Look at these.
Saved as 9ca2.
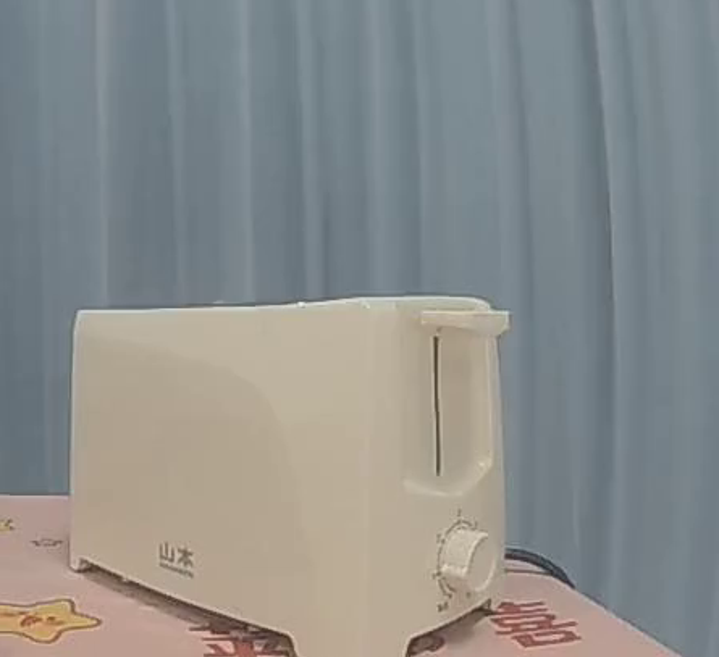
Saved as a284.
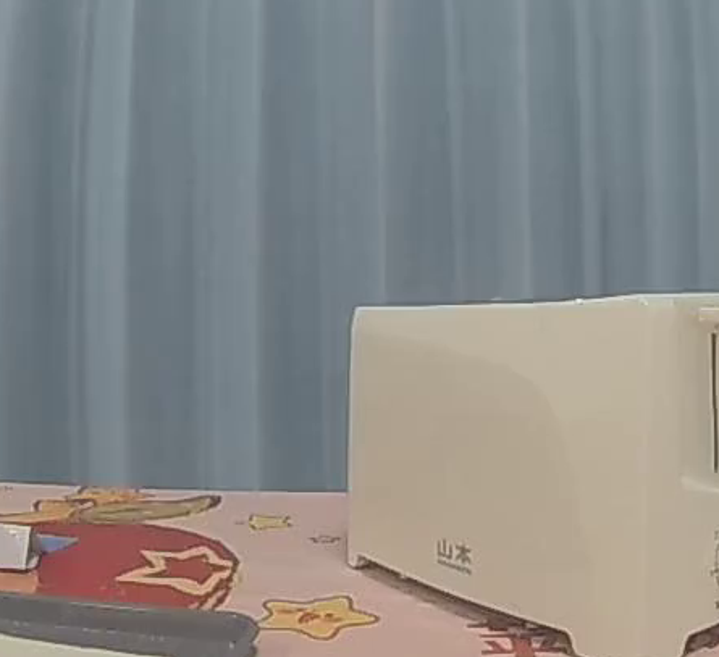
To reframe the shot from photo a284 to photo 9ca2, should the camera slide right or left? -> right
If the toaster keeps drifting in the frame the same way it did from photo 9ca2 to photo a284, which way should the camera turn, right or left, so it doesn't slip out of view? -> right
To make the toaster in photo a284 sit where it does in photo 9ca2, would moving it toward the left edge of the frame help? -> yes
